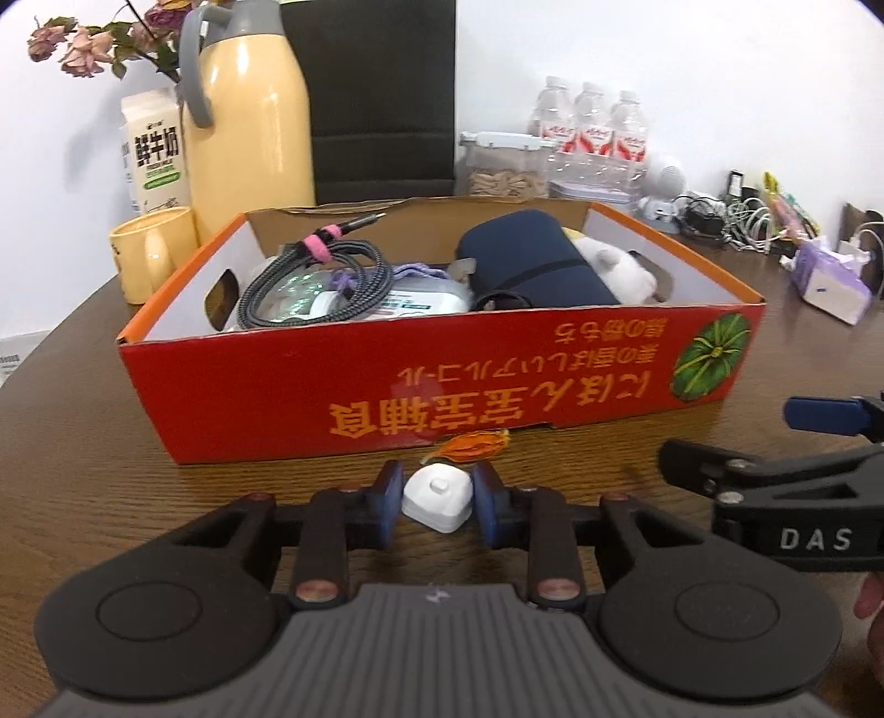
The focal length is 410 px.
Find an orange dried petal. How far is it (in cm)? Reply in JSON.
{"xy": [473, 446], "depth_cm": 17.7}
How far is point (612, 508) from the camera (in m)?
0.088
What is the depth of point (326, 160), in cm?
46.1
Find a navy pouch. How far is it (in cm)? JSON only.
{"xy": [536, 265], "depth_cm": 22.3}
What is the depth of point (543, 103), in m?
0.514
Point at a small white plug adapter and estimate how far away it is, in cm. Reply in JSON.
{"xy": [438, 496], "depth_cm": 13.4}
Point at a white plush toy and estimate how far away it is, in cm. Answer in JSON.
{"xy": [619, 271], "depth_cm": 23.1}
